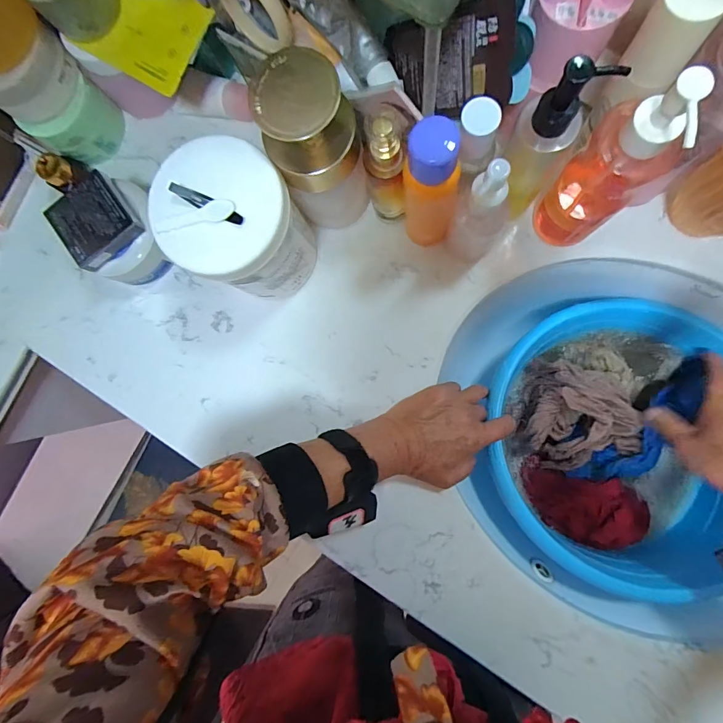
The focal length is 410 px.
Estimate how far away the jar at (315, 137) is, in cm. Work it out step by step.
Edges: (274, 53), (352, 223)
Actual size ≈ 16.6 cm
Size in the image = sqrt((352 - 274)^2 + (223 - 53)^2) = 187 px
Depth = focal length * actual size / size in the image = 410 * 16.6 / 187 = 36.4 cm
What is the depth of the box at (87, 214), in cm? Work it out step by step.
Edges: (69, 187), (118, 255)
Actual size ≈ 8.4 cm
Size in the image = sqrt((118 - 69)^2 + (255 - 187)^2) = 84 px
Depth = focal length * actual size / size in the image = 410 * 8.4 / 84 = 41.0 cm
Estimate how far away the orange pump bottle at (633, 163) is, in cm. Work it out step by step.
Edges: (533, 223), (714, 84)
Actual size ≈ 17.9 cm
Size in the image = sqrt((714 - 533)^2 + (223 - 84)^2) = 228 px
Depth = focal length * actual size / size in the image = 410 * 17.9 / 228 = 32.2 cm
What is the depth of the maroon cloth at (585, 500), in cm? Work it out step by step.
Edges: (523, 488), (650, 522)
Actual size ≈ 15.9 cm
Size in the image = sqrt((650 - 523)^2 + (522 - 488)^2) = 131 px
Depth = focal length * actual size / size in the image = 410 * 15.9 / 131 = 49.8 cm
